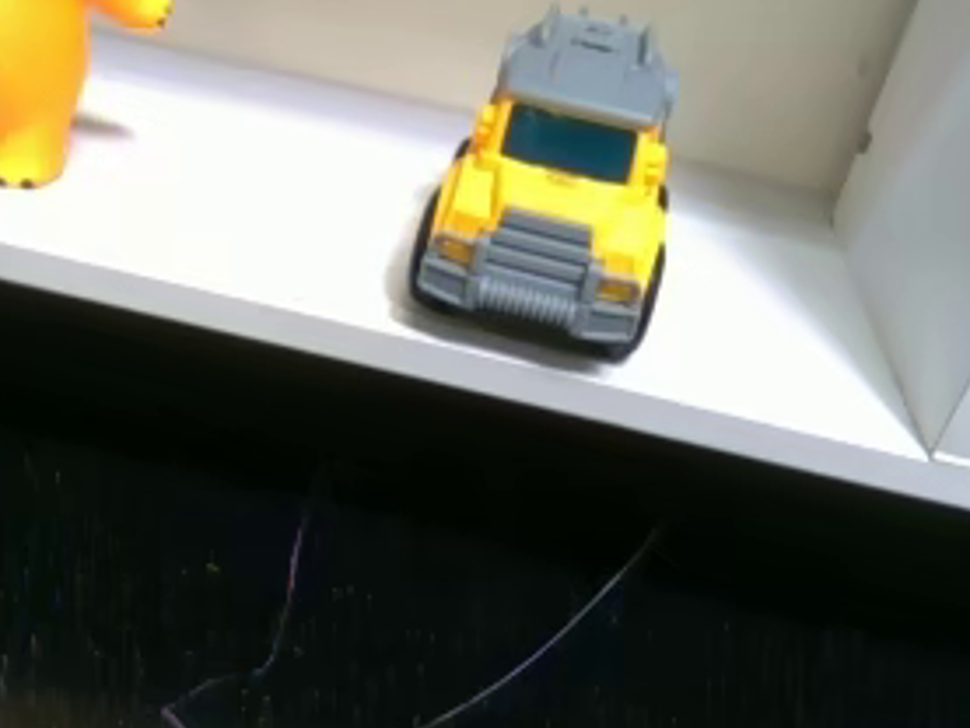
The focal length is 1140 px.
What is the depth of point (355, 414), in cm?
43.7
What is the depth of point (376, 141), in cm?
40.9
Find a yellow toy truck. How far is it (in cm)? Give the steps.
Location: (544, 218)
Edge pixels: (464, 147), (666, 203)
Size in pixels = sqrt((666 - 464)^2 + (203 - 147)^2) = 210 px
Actual size: about 5.2 cm
Distance = focal length * actual size / size in pixels = 1140 * 5.2 / 210 = 28.2 cm
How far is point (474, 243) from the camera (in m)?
0.276
